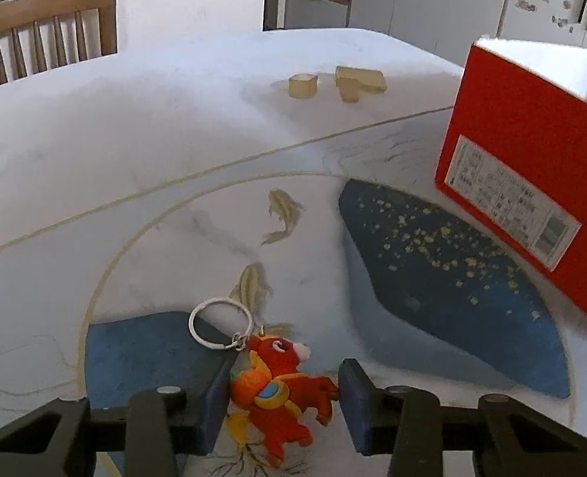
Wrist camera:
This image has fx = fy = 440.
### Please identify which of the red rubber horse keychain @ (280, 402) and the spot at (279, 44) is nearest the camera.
red rubber horse keychain @ (280, 402)

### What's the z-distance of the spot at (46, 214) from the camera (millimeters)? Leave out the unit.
248

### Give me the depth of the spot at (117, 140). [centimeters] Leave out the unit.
32.0

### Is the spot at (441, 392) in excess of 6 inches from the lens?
Yes.

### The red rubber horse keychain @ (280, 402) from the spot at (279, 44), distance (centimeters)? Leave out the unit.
49.2

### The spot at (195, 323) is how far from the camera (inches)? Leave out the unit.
7.9

